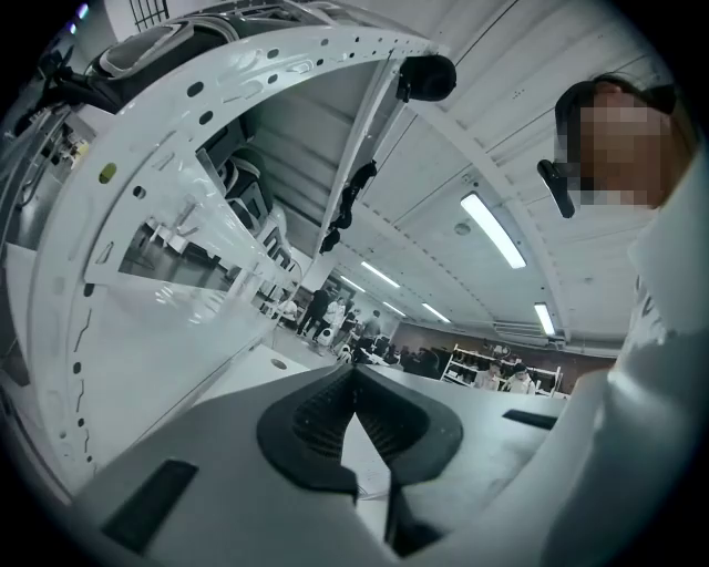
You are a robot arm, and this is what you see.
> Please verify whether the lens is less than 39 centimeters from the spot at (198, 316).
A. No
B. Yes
A. No
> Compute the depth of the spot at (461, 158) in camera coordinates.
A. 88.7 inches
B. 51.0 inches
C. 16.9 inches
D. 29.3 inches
B. 51.0 inches
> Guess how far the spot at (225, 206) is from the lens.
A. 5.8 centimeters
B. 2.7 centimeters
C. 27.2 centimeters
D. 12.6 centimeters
D. 12.6 centimeters
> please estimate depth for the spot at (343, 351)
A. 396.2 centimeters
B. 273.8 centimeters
A. 396.2 centimeters
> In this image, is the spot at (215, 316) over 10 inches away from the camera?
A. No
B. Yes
B. Yes
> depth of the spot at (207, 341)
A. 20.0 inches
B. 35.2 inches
A. 20.0 inches
